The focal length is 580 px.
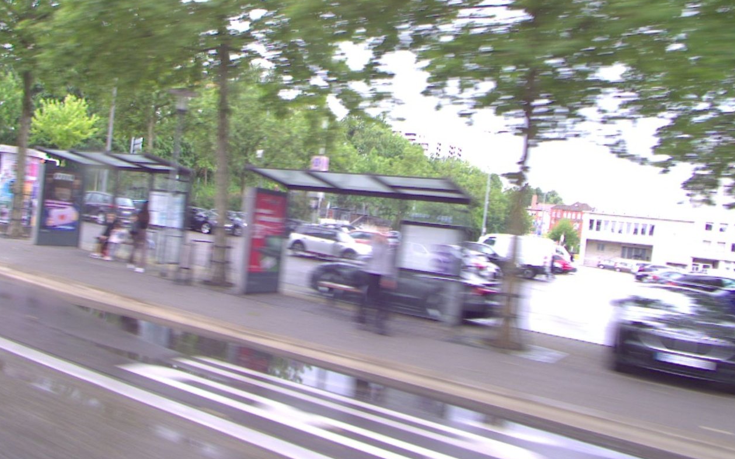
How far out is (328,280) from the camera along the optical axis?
47.5ft

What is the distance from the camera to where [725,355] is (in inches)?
330

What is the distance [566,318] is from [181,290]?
1161cm

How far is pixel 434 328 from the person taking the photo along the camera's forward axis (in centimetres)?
1203

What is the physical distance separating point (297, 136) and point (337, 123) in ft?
94.5

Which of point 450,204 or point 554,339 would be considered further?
point 554,339

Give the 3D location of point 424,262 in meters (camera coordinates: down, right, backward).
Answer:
(0.66, 1.17, -12.12)

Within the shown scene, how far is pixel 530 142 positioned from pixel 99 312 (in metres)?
7.73

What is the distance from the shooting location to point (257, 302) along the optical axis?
38.4ft

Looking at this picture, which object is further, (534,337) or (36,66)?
(36,66)

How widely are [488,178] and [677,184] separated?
191ft

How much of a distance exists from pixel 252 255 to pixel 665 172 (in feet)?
43.7

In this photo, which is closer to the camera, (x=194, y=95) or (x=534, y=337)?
(x=534, y=337)

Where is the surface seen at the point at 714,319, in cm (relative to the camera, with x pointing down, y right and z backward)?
(138, 551, -958)

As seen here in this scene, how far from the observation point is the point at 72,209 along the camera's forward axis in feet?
55.4

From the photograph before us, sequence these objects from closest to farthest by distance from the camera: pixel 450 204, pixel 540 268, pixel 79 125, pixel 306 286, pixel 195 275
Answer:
pixel 450 204
pixel 195 275
pixel 306 286
pixel 540 268
pixel 79 125

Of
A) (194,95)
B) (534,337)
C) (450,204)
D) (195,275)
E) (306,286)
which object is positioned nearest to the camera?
(450,204)

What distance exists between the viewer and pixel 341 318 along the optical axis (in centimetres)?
1133

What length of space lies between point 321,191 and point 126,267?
5609 mm

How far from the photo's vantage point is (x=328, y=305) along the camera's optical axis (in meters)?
13.1

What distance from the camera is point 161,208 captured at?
15691mm

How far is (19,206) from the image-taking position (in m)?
17.6

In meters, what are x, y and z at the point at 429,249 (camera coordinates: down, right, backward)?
(0.40, 1.27, -12.08)
